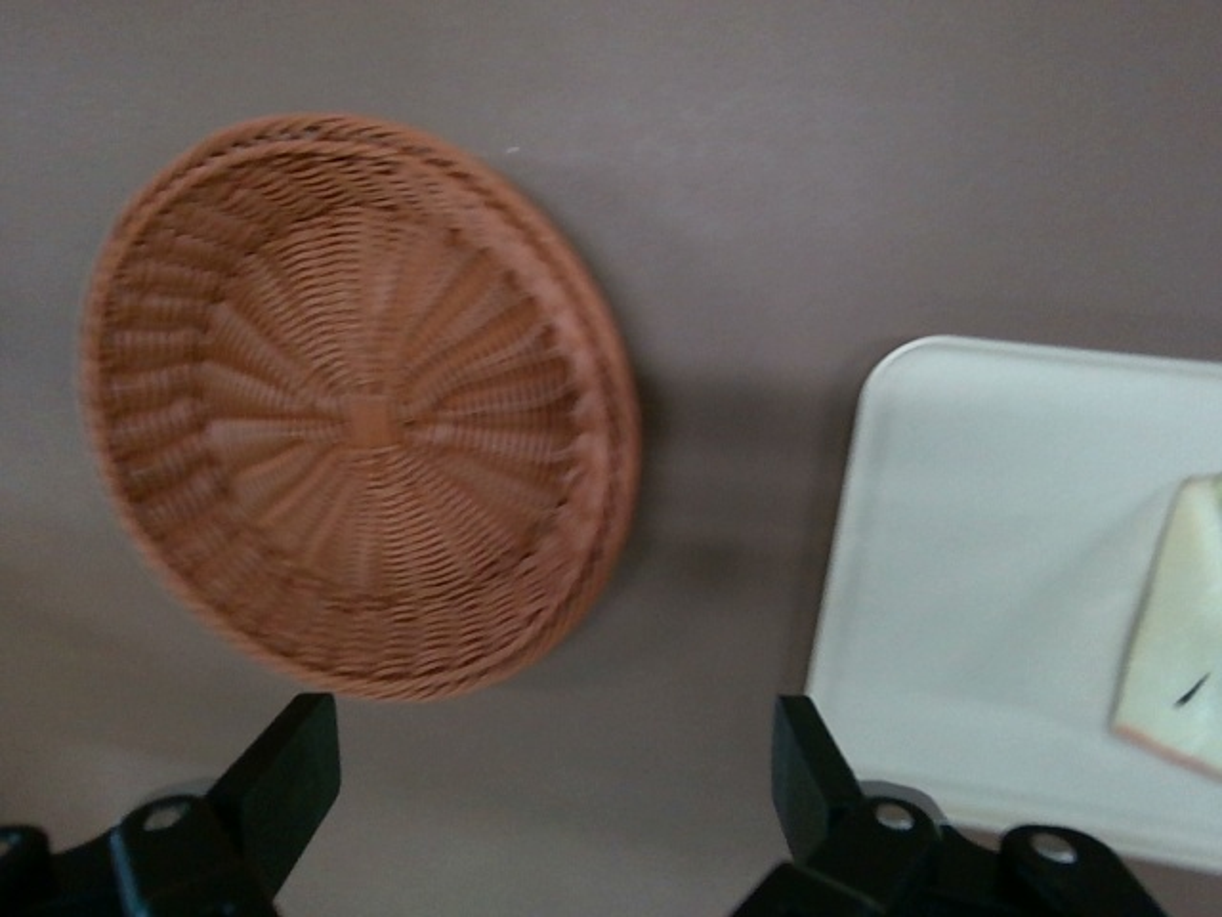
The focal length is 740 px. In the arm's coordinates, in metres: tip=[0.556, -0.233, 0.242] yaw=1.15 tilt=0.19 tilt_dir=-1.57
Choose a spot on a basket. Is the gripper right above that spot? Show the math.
Basket: pixel (363, 400)
Spot straight below the gripper: (667, 458)
Offset right in the image ~ -0.163 m
Offset up in the image ~ 0.031 m
Image right, in the arm's axes = (cos(yaw), sin(yaw)) = (cos(1.15), sin(1.15)) = (0.408, 0.913)
Image up, in the arm's axes = (-sin(yaw), cos(yaw)) = (-0.913, 0.408)
Move = offset right * image right + offset up * image up = -0.163 * (0.408, 0.913) + 0.031 * (-0.913, 0.408) = (-0.095, -0.136) m
Target = tip + move = (0.556, -0.233) + (-0.095, -0.136) = (0.461, -0.369) m
Length of the move = sqrt((-0.095)**2 + (-0.136)**2) = 0.166 m
Lined up (within 0.02 m)? 0.166 >= 0.02, so no
